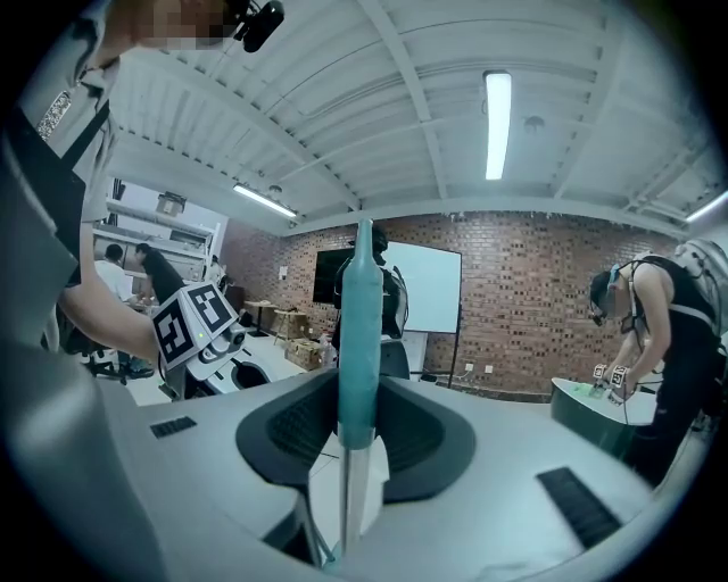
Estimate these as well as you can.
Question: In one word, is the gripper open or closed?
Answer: Closed

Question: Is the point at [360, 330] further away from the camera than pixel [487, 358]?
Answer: No

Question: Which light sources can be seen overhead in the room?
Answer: Long, bright ceiling lights

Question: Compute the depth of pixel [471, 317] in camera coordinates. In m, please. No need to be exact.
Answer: 1.9

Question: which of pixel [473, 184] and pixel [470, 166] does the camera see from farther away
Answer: pixel [473, 184]

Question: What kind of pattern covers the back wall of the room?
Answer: Reddish-brown brickwork

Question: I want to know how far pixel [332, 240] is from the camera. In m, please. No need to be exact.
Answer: 3.2

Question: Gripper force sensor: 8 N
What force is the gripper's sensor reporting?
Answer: 8 N

